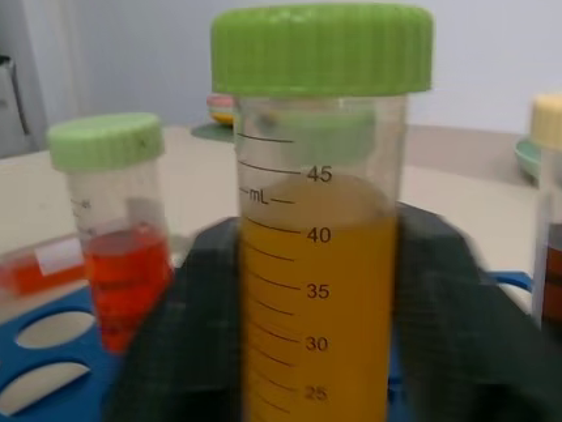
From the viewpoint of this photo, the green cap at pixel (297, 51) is 2.7 in away.
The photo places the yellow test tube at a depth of 2.7 in.
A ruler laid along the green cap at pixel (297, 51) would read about 1.3 in.
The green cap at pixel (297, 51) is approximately 0.5 in in width.
